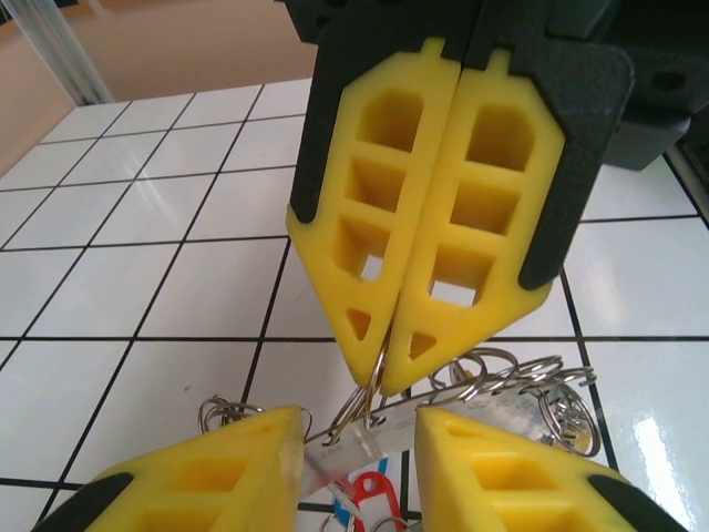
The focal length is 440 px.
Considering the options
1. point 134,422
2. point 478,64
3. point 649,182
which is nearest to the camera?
point 478,64

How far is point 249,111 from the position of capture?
530mm

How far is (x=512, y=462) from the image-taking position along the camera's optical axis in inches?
2.83

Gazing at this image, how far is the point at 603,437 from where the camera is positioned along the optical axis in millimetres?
218

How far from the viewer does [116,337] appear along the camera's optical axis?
0.321 meters

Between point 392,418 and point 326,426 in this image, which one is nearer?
point 392,418

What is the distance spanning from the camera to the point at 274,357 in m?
0.286

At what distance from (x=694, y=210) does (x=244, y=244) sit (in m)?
0.337

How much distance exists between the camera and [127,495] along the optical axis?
0.060 meters

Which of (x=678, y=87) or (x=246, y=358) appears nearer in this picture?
(x=678, y=87)

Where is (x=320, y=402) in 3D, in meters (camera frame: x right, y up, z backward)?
(-0.019, -0.079, -0.259)

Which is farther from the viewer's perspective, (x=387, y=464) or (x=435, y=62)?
(x=387, y=464)

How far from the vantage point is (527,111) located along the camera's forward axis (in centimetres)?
7.2

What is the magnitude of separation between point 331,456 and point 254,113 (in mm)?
491

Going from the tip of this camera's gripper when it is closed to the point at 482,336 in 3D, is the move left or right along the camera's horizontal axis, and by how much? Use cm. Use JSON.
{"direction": "right", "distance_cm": 2.2}

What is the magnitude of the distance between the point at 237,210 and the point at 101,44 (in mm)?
462

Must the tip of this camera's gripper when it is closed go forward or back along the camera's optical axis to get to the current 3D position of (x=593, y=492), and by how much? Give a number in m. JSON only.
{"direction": "back", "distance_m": 0.034}

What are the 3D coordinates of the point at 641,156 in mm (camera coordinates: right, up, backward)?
(77, 30, -115)

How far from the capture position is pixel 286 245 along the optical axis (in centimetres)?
35.6

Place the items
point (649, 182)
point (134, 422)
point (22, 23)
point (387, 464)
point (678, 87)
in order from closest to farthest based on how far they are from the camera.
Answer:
point (678, 87), point (387, 464), point (134, 422), point (649, 182), point (22, 23)

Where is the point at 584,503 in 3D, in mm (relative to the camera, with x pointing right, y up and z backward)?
(31, -32, -58)

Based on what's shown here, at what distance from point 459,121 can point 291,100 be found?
1.630 feet

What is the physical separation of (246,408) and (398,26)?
0.765ft

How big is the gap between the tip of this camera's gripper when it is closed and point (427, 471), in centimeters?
1.8

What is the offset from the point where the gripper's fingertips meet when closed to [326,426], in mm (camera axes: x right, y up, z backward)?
(-16, -55, -155)

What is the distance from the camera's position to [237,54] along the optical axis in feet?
2.065

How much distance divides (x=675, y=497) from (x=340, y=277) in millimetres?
211
